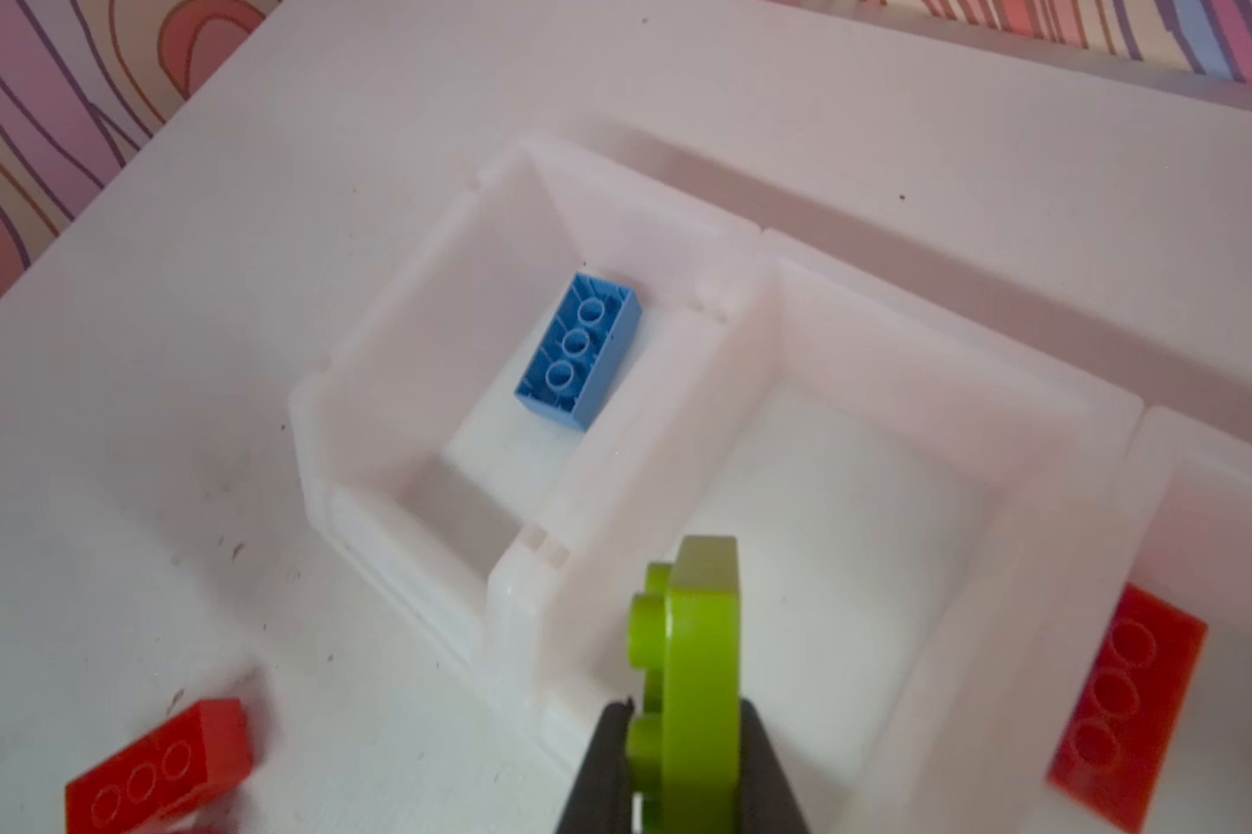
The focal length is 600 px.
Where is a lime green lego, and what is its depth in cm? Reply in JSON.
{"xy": [685, 618], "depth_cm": 7.6}
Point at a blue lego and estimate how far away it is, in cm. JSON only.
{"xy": [585, 346], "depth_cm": 27.8}
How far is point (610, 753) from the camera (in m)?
0.08
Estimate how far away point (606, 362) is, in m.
0.27
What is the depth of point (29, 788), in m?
0.27
